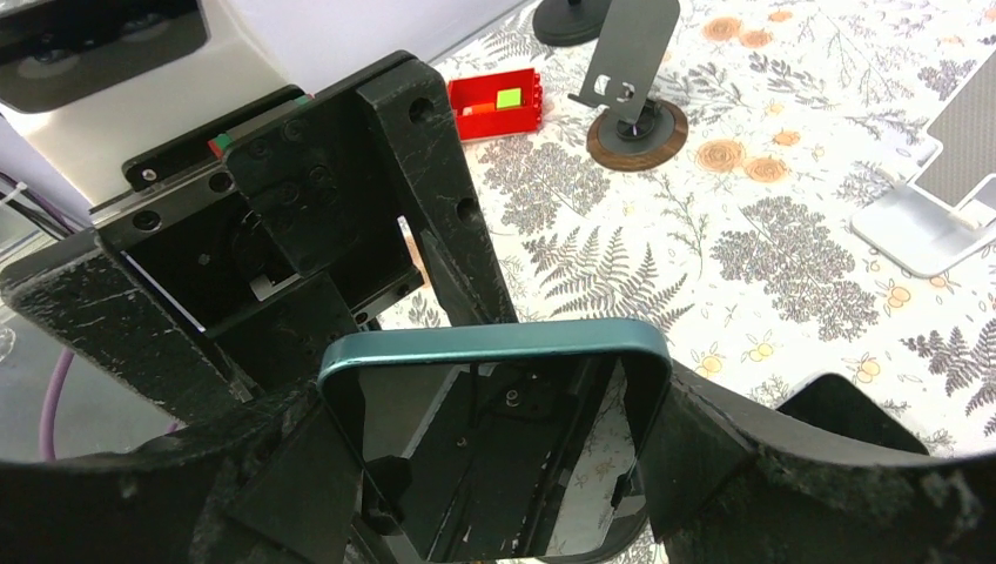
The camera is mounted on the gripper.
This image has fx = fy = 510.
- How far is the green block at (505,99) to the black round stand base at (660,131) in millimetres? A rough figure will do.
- Roughly 166 mm.
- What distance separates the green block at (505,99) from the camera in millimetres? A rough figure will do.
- Roughly 533 mm.
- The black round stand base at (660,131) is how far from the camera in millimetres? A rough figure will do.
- Roughly 469 mm.
